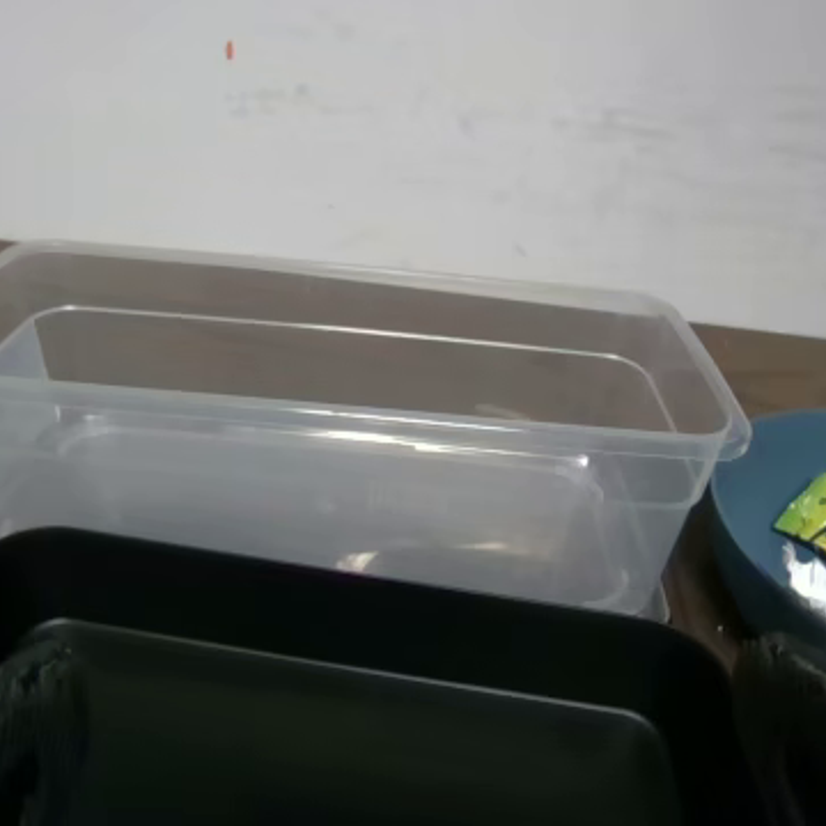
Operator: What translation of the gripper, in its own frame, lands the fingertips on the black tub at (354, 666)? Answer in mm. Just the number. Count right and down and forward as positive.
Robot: -20, 144, 147
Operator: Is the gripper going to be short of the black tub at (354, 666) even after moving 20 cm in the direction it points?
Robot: no
